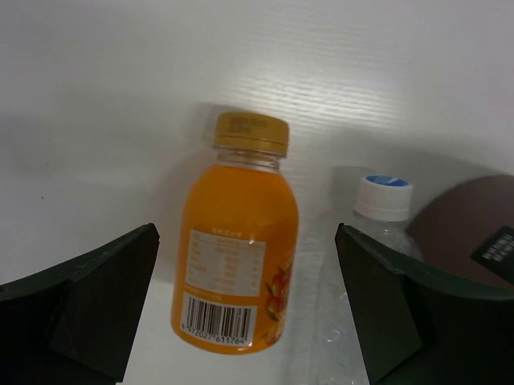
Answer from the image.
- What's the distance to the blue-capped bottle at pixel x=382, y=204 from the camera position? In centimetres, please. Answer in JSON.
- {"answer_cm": 17.8}
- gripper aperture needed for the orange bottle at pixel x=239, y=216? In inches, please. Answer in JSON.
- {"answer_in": 2.3}
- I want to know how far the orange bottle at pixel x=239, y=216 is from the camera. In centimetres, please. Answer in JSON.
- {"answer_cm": 14.8}
